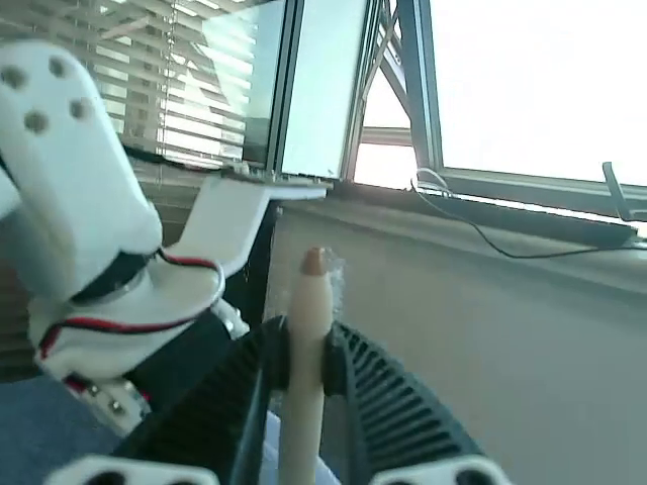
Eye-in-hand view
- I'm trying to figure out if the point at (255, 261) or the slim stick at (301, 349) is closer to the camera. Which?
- the slim stick at (301, 349)
